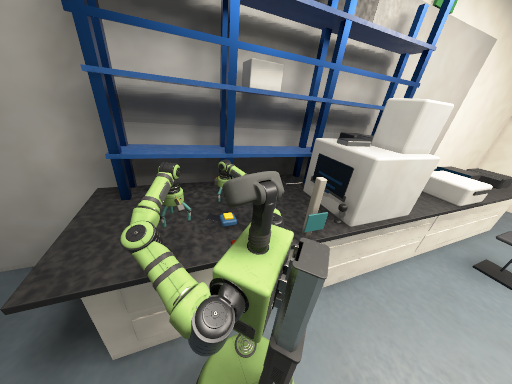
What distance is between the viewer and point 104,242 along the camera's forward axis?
39.61 inches

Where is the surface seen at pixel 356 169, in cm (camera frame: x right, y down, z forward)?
(69.8, -15.6, 126.7)

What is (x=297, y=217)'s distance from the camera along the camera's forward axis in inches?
56.10

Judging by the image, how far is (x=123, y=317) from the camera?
106.0 cm

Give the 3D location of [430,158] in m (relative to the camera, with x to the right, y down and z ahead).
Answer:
(1.281, -0.246, 1.339)

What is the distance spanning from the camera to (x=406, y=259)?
2.311 metres

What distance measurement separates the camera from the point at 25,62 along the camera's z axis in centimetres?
116.0

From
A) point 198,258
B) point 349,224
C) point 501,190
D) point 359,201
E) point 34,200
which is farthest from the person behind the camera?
point 501,190

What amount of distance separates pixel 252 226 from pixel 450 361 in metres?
2.071

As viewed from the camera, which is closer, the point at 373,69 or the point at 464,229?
the point at 373,69

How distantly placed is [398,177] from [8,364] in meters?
2.798

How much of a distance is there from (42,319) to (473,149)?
6.955 meters

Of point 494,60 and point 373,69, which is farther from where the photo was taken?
point 494,60

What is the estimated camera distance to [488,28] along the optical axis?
2504 millimetres

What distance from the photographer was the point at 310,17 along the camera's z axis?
4.677ft

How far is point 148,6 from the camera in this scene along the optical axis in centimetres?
124.3

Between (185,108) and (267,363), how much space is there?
1.769 meters

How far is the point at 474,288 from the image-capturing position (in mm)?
2009

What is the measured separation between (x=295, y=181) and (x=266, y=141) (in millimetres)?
552

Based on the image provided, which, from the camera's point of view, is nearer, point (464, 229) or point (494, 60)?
point (464, 229)

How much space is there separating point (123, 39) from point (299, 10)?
127.3 centimetres

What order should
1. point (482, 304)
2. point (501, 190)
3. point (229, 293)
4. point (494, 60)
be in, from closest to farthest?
1. point (229, 293)
2. point (482, 304)
3. point (501, 190)
4. point (494, 60)

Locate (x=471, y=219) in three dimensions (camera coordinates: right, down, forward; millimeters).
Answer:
(3016, 385, 2553)
